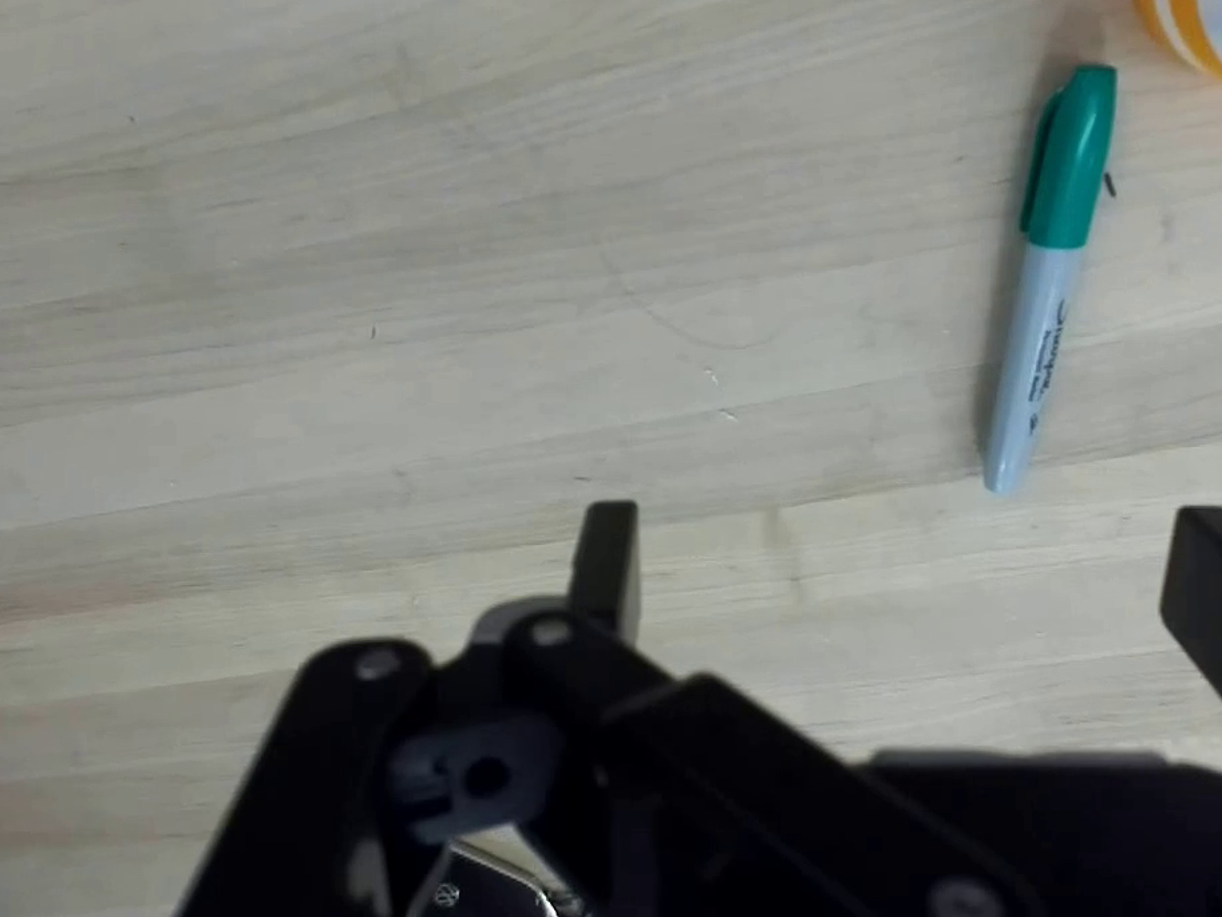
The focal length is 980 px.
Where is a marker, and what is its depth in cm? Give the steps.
Location: (1075, 125)
Endpoints: (1004, 493), (1087, 66)
Apparent size = √((1087 - 1004)² + (493 - 66)²) = 435 px
Physical size ≈ 13.4 cm
Depth = focal length × physical size / apparent size = 980 × 13.4 / 435 = 30.2 cm
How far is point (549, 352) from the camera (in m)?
0.342
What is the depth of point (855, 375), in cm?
33.4
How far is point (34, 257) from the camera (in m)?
0.345
